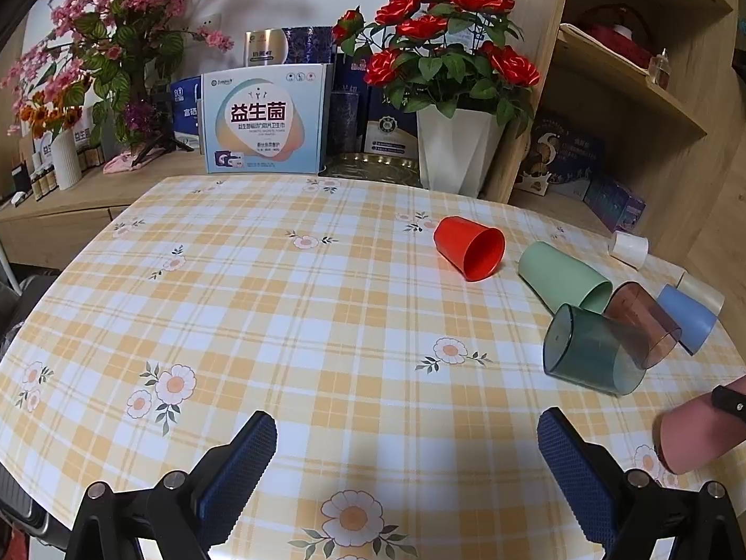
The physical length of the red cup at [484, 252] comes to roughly 85 millimetres.
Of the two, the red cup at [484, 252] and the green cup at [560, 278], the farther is the red cup.
